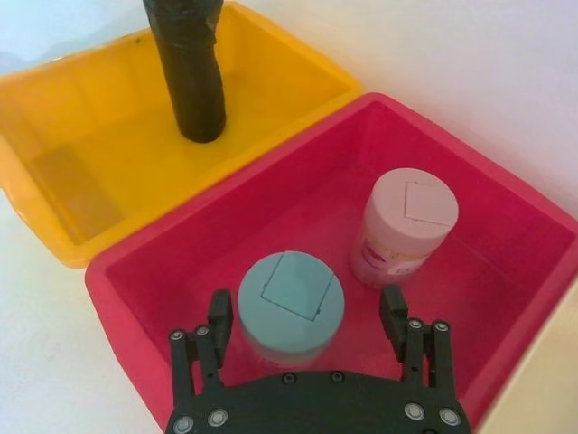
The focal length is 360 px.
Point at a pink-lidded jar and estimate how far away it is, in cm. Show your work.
Location: (405, 226)
Endpoints: (364, 216), (442, 242)
Apparent span = √((442 − 364)² + (242 − 216)²) = 82 px
Actual span ≈ 4.7 cm
Depth = focal length × actual span / apparent span = 360 × 4.7 / 82 = 20.6 cm
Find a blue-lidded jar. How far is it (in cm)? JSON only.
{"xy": [291, 304], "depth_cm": 16.6}
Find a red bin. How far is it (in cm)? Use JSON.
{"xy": [506, 226], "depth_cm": 25.3}
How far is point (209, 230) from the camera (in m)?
0.241
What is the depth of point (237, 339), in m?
0.234
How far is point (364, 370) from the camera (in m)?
0.238
